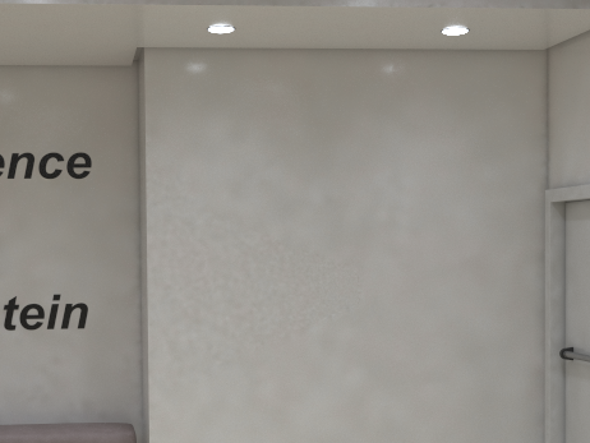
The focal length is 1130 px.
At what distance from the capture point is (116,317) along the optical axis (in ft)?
30.9

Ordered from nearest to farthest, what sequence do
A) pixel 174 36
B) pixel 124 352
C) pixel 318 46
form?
pixel 174 36
pixel 318 46
pixel 124 352

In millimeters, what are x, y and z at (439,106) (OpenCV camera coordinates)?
(1126, -894, 9121)

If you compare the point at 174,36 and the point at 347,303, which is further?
the point at 347,303

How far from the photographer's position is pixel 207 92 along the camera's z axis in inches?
345

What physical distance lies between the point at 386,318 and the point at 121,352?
224 centimetres

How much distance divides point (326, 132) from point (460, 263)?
1491mm

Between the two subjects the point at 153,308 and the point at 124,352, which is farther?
the point at 124,352

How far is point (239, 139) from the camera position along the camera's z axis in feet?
28.9

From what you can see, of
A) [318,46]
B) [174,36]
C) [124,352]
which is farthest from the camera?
[124,352]

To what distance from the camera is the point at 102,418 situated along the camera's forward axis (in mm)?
9382

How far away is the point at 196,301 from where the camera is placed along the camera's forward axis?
8.71 m

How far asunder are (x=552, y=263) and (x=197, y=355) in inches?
113

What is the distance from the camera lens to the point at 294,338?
29.0 feet

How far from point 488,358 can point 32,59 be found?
171 inches

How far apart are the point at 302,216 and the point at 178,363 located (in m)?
1.49

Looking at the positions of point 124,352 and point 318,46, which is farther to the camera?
point 124,352

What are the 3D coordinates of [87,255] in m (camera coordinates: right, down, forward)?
(-1.74, 0.29, 9.40)

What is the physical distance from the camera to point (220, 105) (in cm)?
879

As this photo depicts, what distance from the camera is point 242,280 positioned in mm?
8784

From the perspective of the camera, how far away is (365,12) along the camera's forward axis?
759 cm

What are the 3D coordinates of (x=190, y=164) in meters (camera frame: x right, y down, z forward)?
(-0.80, -0.44, 8.73)

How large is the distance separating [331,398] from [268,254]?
1239 mm
